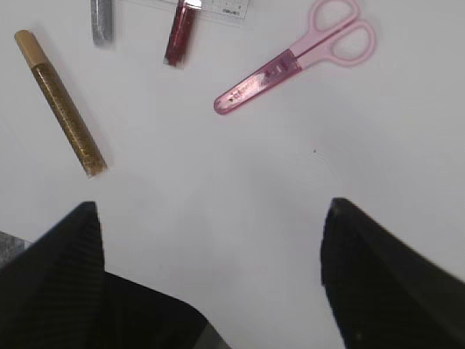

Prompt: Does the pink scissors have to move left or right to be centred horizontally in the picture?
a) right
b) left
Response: b)

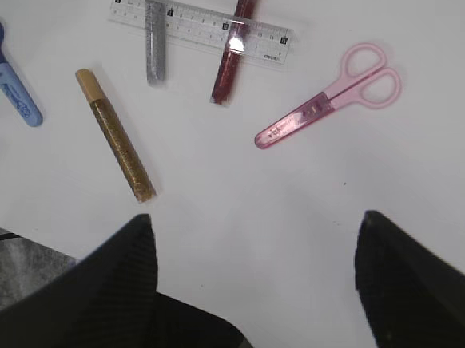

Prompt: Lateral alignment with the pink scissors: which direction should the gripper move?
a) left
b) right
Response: b)

